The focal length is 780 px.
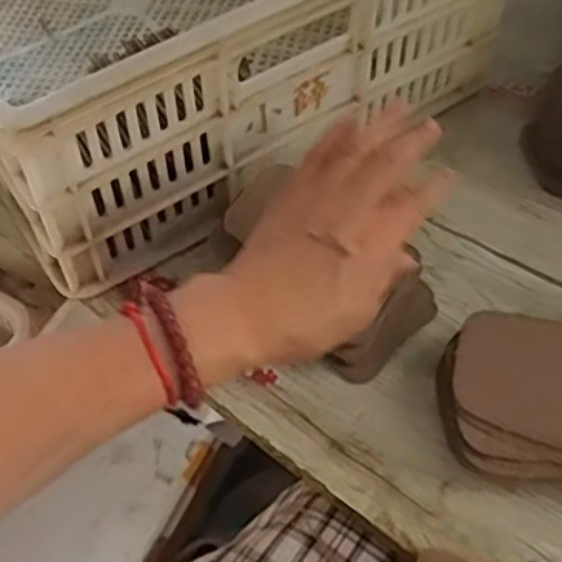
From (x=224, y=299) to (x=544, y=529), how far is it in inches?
9.09

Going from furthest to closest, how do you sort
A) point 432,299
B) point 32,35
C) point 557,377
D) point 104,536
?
point 104,536 > point 32,35 > point 432,299 > point 557,377

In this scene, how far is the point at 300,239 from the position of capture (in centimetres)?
40.4

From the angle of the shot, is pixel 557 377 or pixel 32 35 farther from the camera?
pixel 32 35

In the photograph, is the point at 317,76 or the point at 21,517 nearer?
the point at 317,76

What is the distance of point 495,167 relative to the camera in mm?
635

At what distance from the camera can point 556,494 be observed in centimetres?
48.2

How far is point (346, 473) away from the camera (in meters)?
0.488

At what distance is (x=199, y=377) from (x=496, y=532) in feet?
0.676

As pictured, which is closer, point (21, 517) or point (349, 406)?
point (349, 406)

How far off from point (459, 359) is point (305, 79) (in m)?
0.218

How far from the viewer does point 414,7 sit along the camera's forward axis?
0.567m

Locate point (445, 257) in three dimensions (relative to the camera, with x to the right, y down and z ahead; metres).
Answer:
(0.118, -0.019, 0.583)

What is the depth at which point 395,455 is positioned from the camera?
1.632 ft

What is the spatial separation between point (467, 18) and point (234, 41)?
9.33 inches

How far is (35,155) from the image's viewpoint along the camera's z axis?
0.443 m

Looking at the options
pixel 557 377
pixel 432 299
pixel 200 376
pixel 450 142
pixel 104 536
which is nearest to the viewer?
pixel 200 376

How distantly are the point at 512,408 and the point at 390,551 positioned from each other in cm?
10.8

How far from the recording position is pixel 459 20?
2.000ft

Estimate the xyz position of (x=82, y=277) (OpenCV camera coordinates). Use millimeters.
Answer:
(-143, -3, 553)

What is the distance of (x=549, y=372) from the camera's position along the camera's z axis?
47.4cm

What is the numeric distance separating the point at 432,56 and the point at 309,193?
264mm

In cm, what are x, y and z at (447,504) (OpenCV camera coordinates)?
(9.4, 12.6, 48.0)
